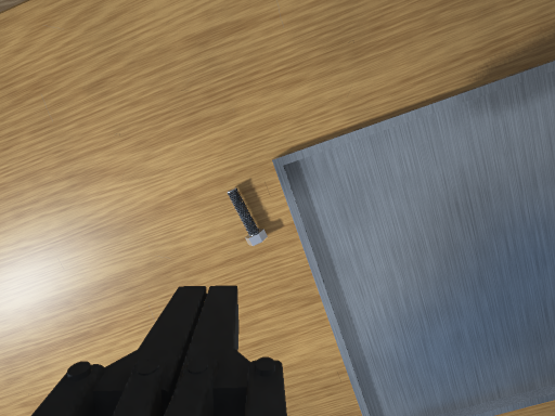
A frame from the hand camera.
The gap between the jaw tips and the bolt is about 10.5 cm.
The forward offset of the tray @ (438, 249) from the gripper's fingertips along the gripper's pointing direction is 10.6 cm.
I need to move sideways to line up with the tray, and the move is 13.9 cm right.
